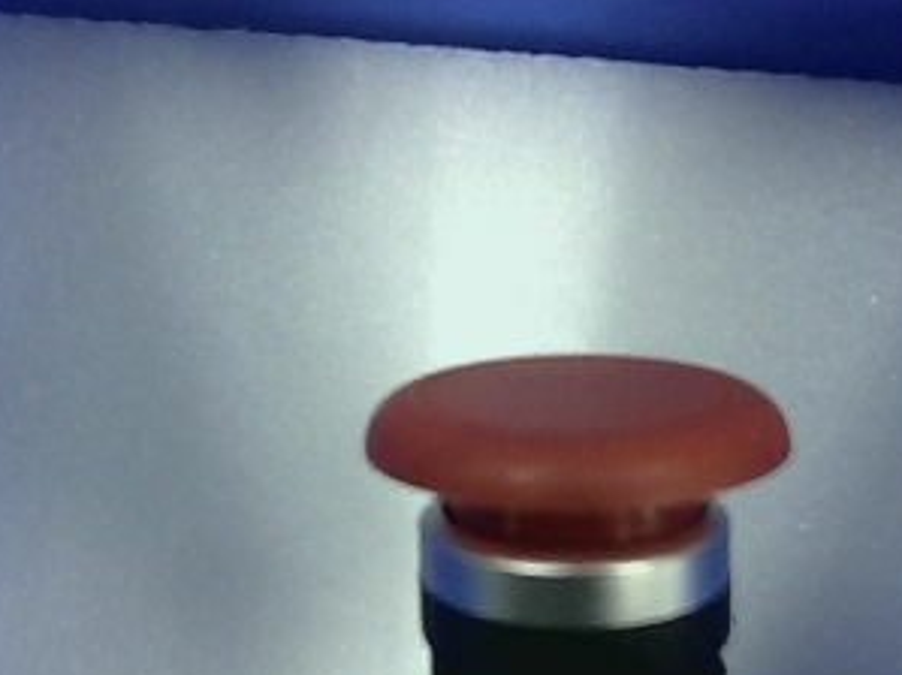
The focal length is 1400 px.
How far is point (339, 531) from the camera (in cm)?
20.5
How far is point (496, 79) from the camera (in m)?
0.19
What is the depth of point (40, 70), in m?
0.19
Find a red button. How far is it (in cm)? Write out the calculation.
Position in the image: (553, 453)
Endpoints: (369, 455), (785, 455)
Size in pixels = 785 - 369 = 416 px
True size: about 4.2 cm
Distance from the camera = focal length * true size / size in pixels = 1400 * 4.2 / 416 = 14.1 cm
